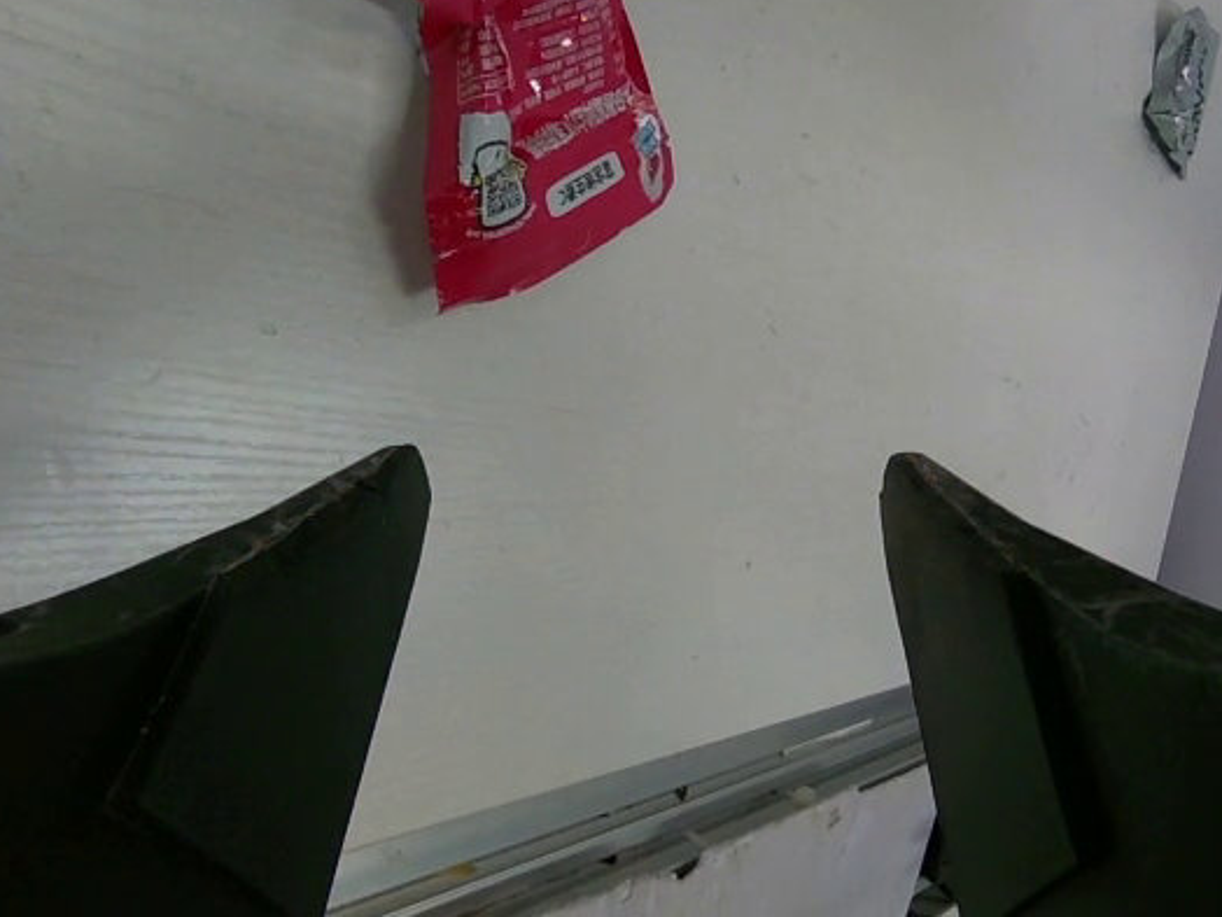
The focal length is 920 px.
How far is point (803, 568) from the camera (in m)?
0.361
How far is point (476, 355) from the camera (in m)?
0.236
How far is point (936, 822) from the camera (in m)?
0.495
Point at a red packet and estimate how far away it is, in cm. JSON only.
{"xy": [551, 159], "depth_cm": 22.4}
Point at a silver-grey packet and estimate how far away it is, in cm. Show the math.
Position in the image: (1190, 52)
Endpoints: (1163, 155), (1198, 8)
Apparent size = sqrt((1198 - 1163)**2 + (155 - 8)**2) = 151 px
Real size ~ 8.5 cm
Depth = focal length * real size / apparent size = 920 * 8.5 / 151 = 51.8 cm
